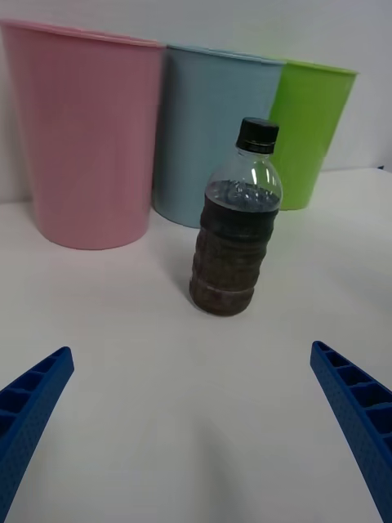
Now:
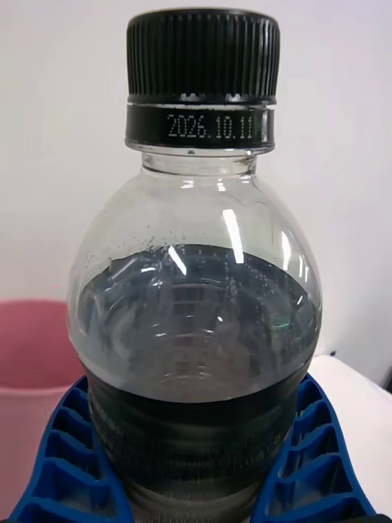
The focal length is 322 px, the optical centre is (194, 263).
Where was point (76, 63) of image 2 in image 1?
out of view
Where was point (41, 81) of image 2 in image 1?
out of view
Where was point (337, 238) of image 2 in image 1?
out of view
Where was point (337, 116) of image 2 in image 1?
out of view
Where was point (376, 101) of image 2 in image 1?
out of view
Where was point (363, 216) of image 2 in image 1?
out of view
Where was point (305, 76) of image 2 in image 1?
out of view
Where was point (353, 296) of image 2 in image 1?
out of view
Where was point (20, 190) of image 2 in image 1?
out of view
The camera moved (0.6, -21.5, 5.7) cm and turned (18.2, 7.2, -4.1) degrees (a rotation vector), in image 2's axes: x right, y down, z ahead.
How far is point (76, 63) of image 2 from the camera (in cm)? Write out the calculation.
Same point in image 1: out of view, so can't triangulate
Depth by eye ~ 33.3 cm
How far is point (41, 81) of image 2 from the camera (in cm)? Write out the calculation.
Same point in image 1: out of view, so can't triangulate
Depth by eye ~ 32.2 cm
